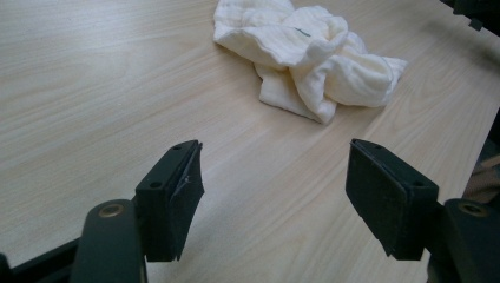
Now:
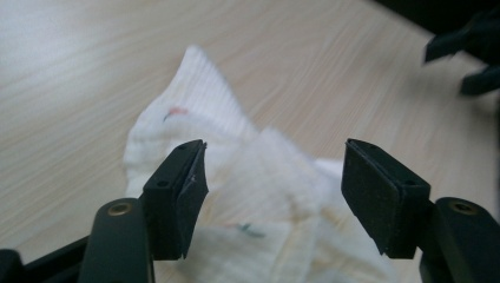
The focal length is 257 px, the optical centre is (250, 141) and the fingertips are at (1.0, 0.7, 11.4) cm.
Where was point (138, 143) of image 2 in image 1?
[225, 6]
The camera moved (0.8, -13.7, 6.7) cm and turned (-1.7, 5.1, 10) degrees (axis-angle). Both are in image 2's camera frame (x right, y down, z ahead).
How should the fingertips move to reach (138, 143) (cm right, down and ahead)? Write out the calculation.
Match in image 1: (225, 6)
Lens distortion: small
With the camera's turn undone = (225, 6) rotated by (1.7, -5.1, -10) degrees = (176, 2)
Disparity in y = 2 - 143 = -141 px
Pixels from centre = 2 - 141 = -139 px
Depth = (focal length * move down - pixels from centre * move ahead) / disparity = (257 * (-13.7) - (-139) * 6.7) / (-141) = (-3520.9 - (-931.3)) / (-141) = -2589.6 / (-141) = 18.4 cm
Right of the camera = (x - centre x) * depth / focal length = (138 - 250) * 18.4 / 257 = -8.0 cm
Down from the camera = (y - centre y) * depth / focal length = (143 - 141) * 18.4 / 257 = 0.1 cm
From the fingertips = (right, down, depth) - fingertips = (-8.0, 0.1, 18.4) - (1.0, 0.7, 11.4) = (-9.0, -0.6, 7.0) cm
Between the fingers? no
